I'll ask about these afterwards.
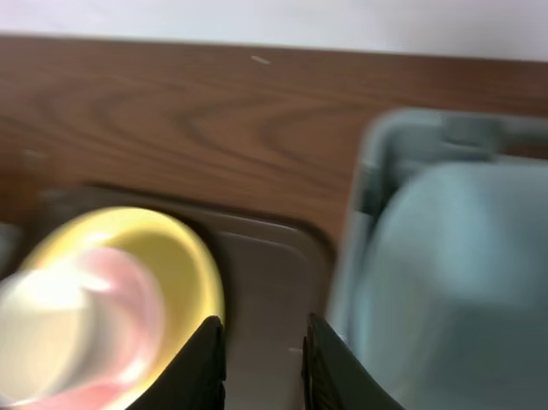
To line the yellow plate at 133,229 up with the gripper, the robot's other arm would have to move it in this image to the right.
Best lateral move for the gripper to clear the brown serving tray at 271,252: left.
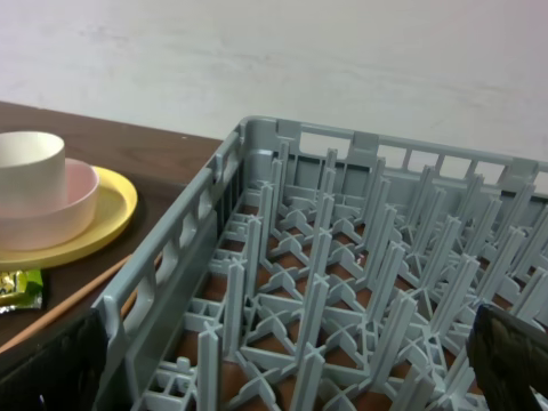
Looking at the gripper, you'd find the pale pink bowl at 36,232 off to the left in this shot.
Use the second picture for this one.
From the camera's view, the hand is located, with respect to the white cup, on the right.
